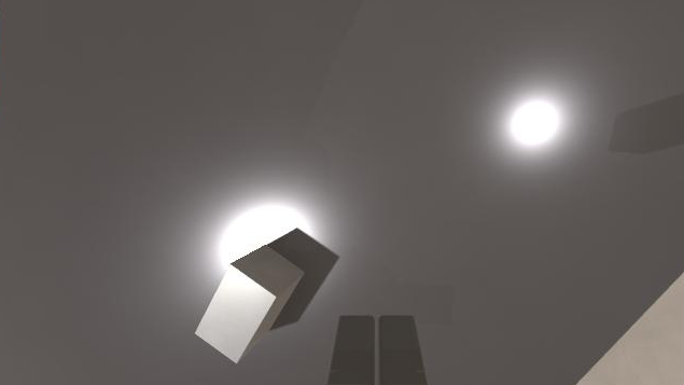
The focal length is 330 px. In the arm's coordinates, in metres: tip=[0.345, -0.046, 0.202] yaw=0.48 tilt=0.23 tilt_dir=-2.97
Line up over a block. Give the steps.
Block: at (248, 301)
Spot straight below the gripper: (421, 224)
Offset right in the picture ≈ -0.107 m
Offset up in the picture ≈ -0.048 m
Picture right, in the arm's axes = (cos(yaw), sin(yaw)) = (cos(0.48), sin(0.48)) = (0.887, 0.462)
Picture up, in the arm's axes = (-sin(yaw), cos(yaw)) = (-0.462, 0.887)
Move = offset right × picture right + offset up × picture up = -0.107 × (0.887, 0.462) + (-0.048) × (-0.462, 0.887) = (-0.073, -0.092) m
New position = tip + move = (0.345, -0.046) + (-0.073, -0.092) = (0.272, -0.138) m
Distance to move = √((-0.073)² + (-0.092)²) = 0.117 m
Already lined up (within 0.02 m)? 0.117 ≥ 0.02, so no
